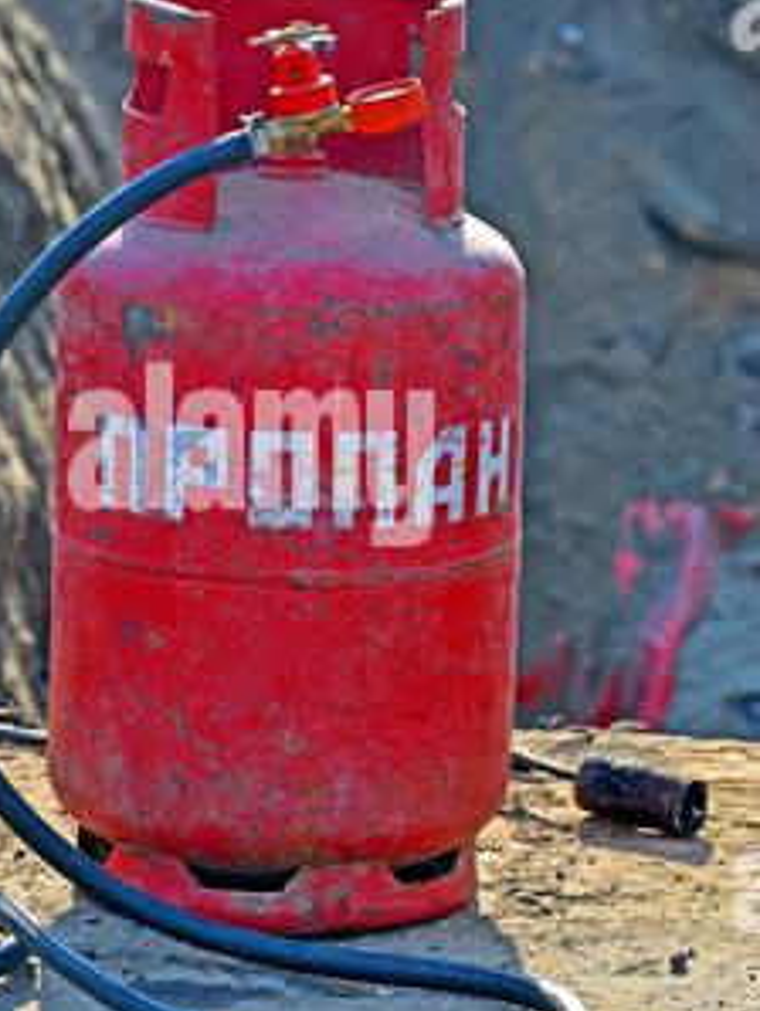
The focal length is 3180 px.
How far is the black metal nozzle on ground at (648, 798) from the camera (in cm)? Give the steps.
Endpoints: (572, 781), (708, 814)
True size ~ 26.0 cm
Apparent size = sqrt((708 - 572)**2 + (814 - 781)**2) = 140 px
Distance from the camera = focal length * true size / apparent size = 3180 * 26.0 / 140 = 590.6 cm
